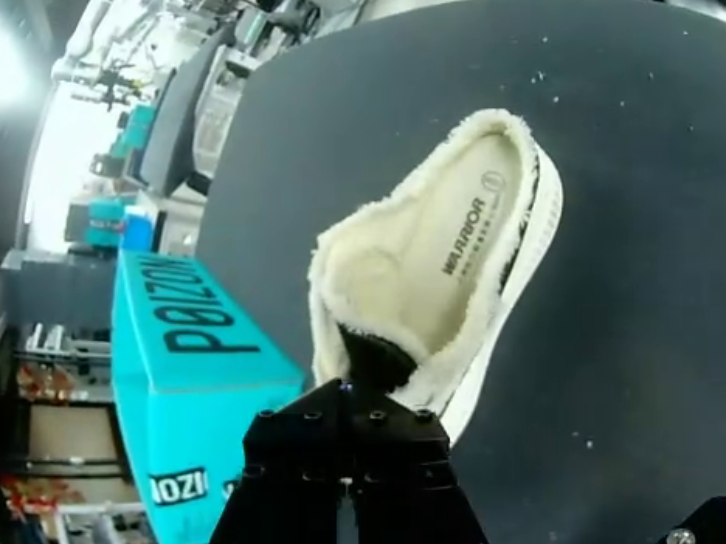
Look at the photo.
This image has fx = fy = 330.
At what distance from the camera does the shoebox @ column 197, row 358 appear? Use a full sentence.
In this image, the depth of the shoebox @ column 197, row 358 is roughly 267 millimeters.
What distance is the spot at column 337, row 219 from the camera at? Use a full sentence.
The distance between the camera and the spot at column 337, row 219 comes out to 311 millimeters.
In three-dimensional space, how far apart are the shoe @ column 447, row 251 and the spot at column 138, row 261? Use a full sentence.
The real-world distance between the shoe @ column 447, row 251 and the spot at column 138, row 261 is approximately 472 millimeters.
